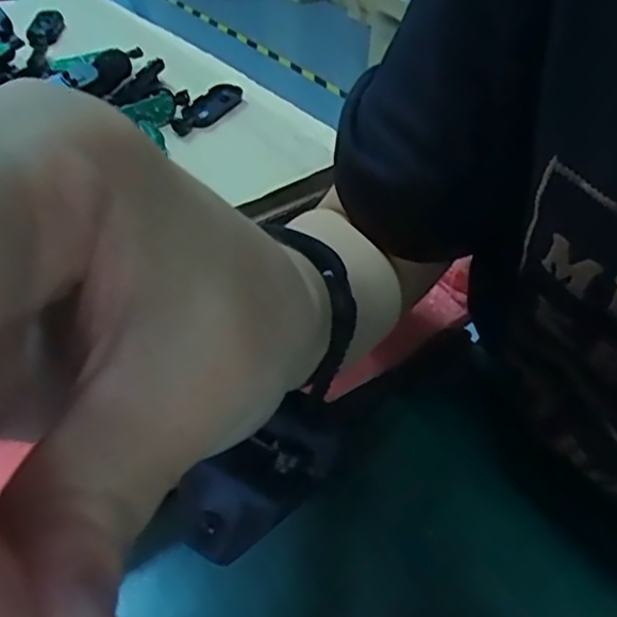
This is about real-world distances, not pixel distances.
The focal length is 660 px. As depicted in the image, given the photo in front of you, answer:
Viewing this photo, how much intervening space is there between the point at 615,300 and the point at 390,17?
2.180m

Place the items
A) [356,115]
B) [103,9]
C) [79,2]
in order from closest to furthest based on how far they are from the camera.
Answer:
[356,115] → [79,2] → [103,9]

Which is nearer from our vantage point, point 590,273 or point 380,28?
point 590,273

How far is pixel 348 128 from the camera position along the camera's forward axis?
0.301m

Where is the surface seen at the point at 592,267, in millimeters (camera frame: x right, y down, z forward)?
(96, -14, 224)

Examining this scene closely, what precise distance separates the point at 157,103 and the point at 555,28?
0.741 feet

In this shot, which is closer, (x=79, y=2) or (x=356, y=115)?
(x=356, y=115)

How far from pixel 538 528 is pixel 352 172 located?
0.175 meters

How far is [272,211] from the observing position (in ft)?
1.129

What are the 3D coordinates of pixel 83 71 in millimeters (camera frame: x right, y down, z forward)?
(-128, -134, 376)

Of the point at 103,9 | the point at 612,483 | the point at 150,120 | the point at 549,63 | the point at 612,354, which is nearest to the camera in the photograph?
the point at 549,63

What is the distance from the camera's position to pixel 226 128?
387 mm

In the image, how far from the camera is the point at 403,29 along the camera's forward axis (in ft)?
0.932

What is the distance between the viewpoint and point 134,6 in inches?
36.14

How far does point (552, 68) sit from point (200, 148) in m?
0.209

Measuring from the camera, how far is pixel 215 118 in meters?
0.382

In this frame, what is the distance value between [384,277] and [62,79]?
22.1cm

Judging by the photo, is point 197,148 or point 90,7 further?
point 90,7

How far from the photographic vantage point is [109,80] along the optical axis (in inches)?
14.98

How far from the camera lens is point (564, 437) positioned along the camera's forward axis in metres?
0.274

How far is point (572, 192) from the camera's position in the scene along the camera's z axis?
219mm

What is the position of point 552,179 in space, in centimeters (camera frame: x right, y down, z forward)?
(8.2, -4.4, 22.3)
